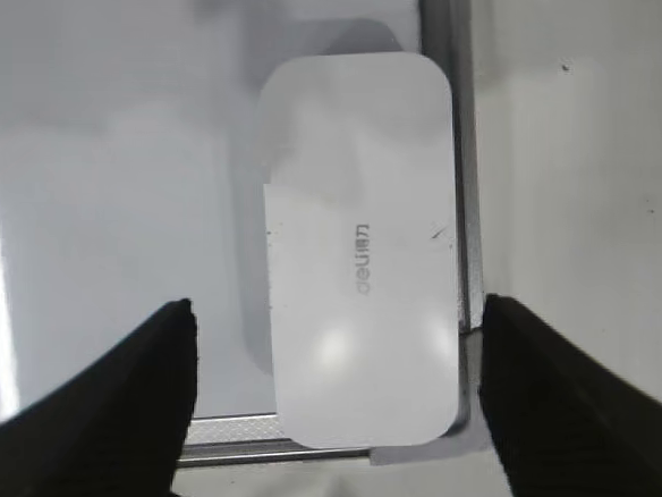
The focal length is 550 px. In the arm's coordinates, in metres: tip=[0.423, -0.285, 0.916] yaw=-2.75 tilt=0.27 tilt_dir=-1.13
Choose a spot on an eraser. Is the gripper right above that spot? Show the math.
Eraser: at (361, 251)
Going straight down, the gripper lands at: (335, 270)
Error right in the picture ≈ 0.008 m
Error up in the picture ≈ 0.006 m
Picture right, in the arm's axes = (cos(yaw), sin(yaw)) = (cos(-2.75), sin(-2.75)) = (-0.924, -0.382)
Picture up, in the arm's axes = (-sin(yaw), cos(yaw)) = (0.382, -0.924)
Move = error right · picture right + error up · picture up = 0.008 · (-0.924, -0.382) + 0.006 · (0.382, -0.924) = (-0.005, -0.009) m
Goal = tip + move = (0.423, -0.285) + (-0.005, -0.009) = (0.418, -0.294) m
Length of the move = √((-0.005)² + (-0.009)²) = 0.010 m
Lined up (within 0.02 m)? 0.010 < 0.02, so yes
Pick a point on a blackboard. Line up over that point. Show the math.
Blackboard: at (113, 193)
Going straight down, the gripper lands at: (335, 270)
Error right in the picture ≈ -0.083 m
Error up in the picture ≈ 0.020 m
Picture right, in the arm's axes = (cos(yaw), sin(yaw)) = (cos(-2.75), sin(-2.75)) = (-0.924, -0.382)
Picture up, in the arm's axes = (-sin(yaw), cos(yaw)) = (0.382, -0.924)
Move = error right · picture right + error up · picture up = -0.083 · (-0.924, -0.382) + 0.020 · (0.382, -0.924) = (0.084, 0.013) m
Goal = tip + move = (0.423, -0.285) + (0.084, 0.013) = (0.507, -0.272) m
Length of the move = √(0.084² + 0.013²) = 0.085 m
Already lined up (within 0.02 m)? 0.085 ≥ 0.02, so no
